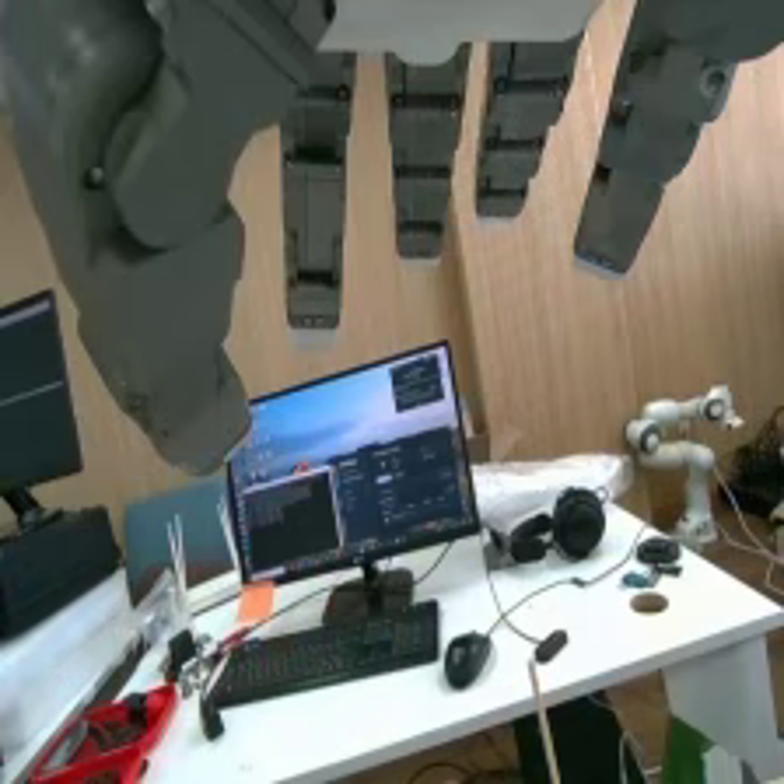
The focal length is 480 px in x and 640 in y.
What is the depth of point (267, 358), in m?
2.772
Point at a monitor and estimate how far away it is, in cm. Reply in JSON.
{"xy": [362, 467], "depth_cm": 106.2}
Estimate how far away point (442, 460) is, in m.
1.042
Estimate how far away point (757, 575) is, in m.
2.201
